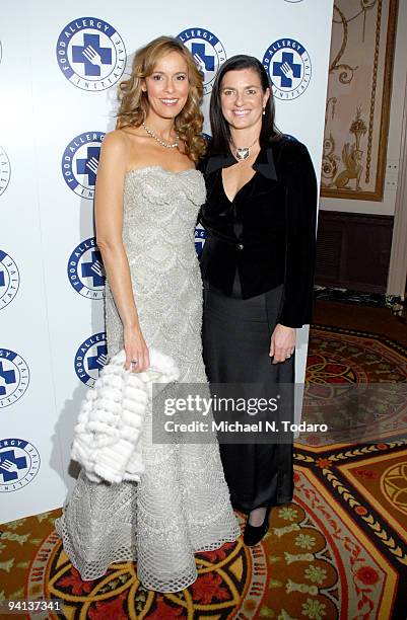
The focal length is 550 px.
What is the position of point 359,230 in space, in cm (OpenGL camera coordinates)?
(176, 90, -620)

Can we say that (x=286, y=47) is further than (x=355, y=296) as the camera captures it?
No

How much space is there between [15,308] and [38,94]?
897 mm

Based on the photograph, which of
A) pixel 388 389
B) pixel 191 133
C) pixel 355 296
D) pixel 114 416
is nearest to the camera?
pixel 114 416

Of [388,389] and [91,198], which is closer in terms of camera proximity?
[91,198]

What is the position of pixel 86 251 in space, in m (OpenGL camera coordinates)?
(-0.52, 0.26, -2.46)

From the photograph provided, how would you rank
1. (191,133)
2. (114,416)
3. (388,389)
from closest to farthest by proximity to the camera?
(114,416)
(191,133)
(388,389)

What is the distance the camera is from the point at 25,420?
257 cm

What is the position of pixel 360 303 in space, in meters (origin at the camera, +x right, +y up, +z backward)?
(1.73, 0.07, -6.04)

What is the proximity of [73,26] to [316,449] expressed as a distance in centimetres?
254

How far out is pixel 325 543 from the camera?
2.49m

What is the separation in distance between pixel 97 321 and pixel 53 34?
1.22 m

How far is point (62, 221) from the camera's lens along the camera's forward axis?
2.38 m

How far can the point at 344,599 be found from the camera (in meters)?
2.18

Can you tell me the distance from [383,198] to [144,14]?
434 cm

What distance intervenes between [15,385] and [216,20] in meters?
1.86

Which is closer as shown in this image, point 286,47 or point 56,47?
point 56,47

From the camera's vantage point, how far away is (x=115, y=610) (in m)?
2.12

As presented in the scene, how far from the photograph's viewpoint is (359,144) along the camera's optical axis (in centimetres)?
603

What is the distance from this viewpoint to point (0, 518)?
264 centimetres

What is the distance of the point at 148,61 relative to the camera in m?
1.97

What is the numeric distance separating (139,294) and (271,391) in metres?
0.74

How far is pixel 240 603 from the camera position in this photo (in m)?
2.16
